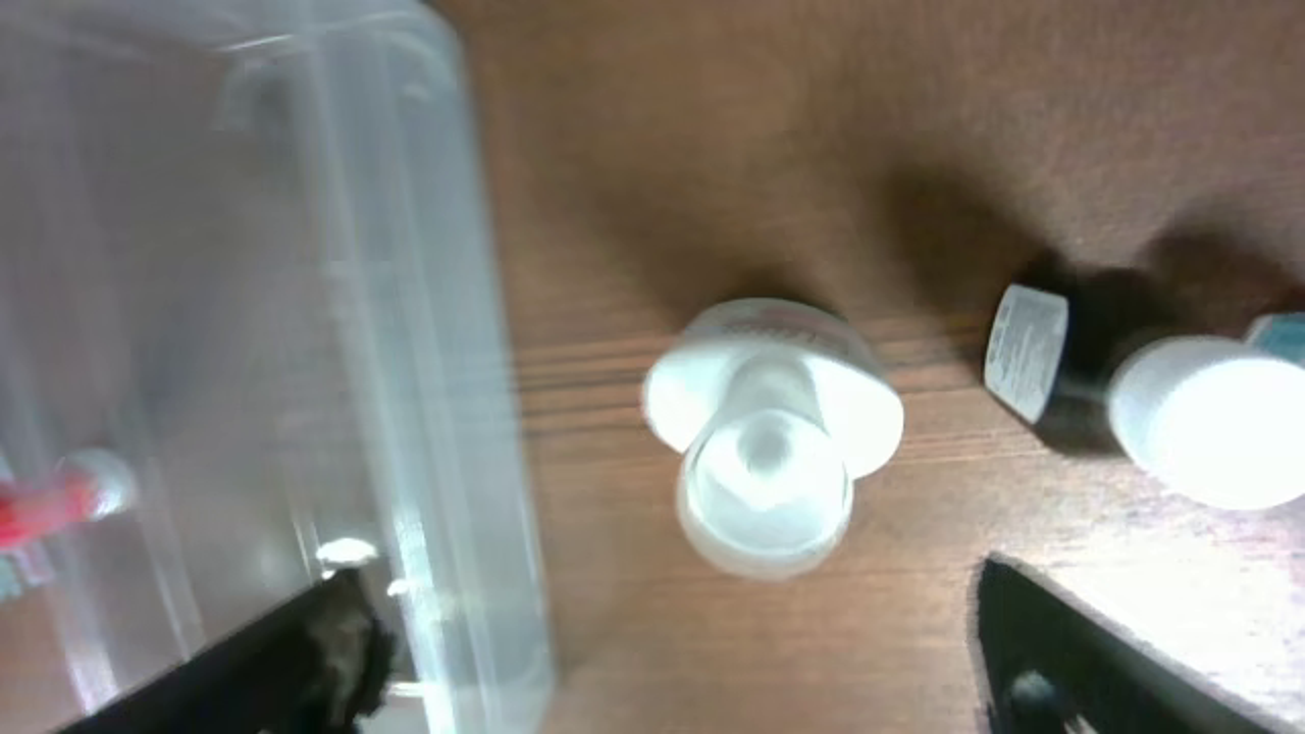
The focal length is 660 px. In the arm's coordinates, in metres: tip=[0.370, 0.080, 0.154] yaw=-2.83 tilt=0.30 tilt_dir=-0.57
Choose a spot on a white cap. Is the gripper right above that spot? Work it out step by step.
White cap: pixel (1208, 396)
Spot straight below the gripper: (682, 508)
Gap right in the picture ~ 0.096 m
Gap up in the picture ~ 0.024 m
Picture right, in the arm's axes = (cos(yaw), sin(yaw)) = (cos(-2.83), sin(-2.83)) = (-0.952, -0.307)
Picture up, in the arm's axes = (-sin(yaw), cos(yaw)) = (0.307, -0.952)
Move = gap right * picture right + gap up * picture up = 0.096 * (-0.952, -0.307) + 0.024 * (0.307, -0.952) = (-0.084, -0.052) m
New position = tip + move = (0.370, 0.080) + (-0.084, -0.052) = (0.286, 0.028) m
Distance to move = sqrt((-0.084)**2 + (-0.052)**2) = 0.099 m
Lined up (within 0.02 m)? 0.099 >= 0.02, so no
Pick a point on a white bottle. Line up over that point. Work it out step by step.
White bottle: pixel (771, 404)
Spot straight below the gripper: (682, 508)
Gap right in the picture ~ 0.016 m
Gap up in the picture ~ 0.020 m
Picture right, in the arm's axes = (cos(yaw), sin(yaw)) = (cos(-2.83), sin(-2.83)) = (-0.952, -0.307)
Picture up, in the arm's axes = (-sin(yaw), cos(yaw)) = (0.307, -0.952)
Move = gap right * picture right + gap up * picture up = 0.016 * (-0.952, -0.307) + 0.020 * (0.307, -0.952) = (-0.009, -0.024) m
New position = tip + move = (0.370, 0.080) + (-0.009, -0.024) = (0.361, 0.056) m
Distance to move = sqrt((-0.009)**2 + (-0.024)**2) = 0.026 m
Lined up already (within 0.02 m)? 0.026 >= 0.02, so no
